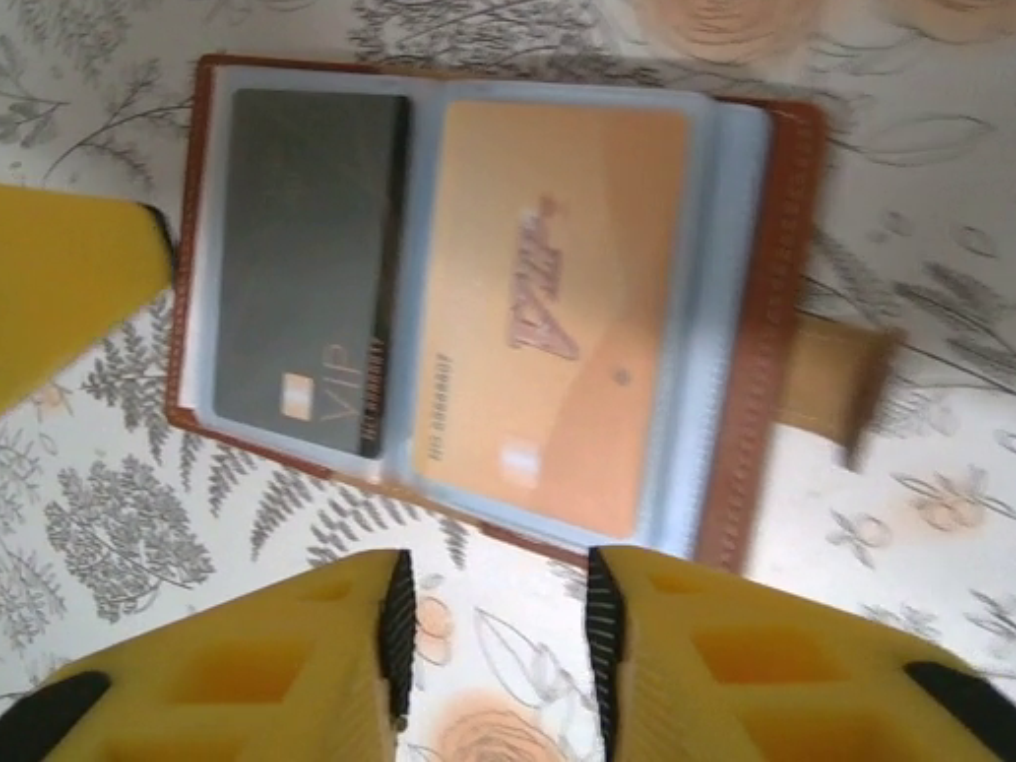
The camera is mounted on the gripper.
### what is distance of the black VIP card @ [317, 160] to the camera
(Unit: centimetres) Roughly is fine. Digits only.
19

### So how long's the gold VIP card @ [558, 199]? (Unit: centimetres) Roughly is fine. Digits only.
9

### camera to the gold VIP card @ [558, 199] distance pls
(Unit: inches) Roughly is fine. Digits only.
6

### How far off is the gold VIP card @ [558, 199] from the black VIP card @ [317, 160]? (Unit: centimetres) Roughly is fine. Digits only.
6

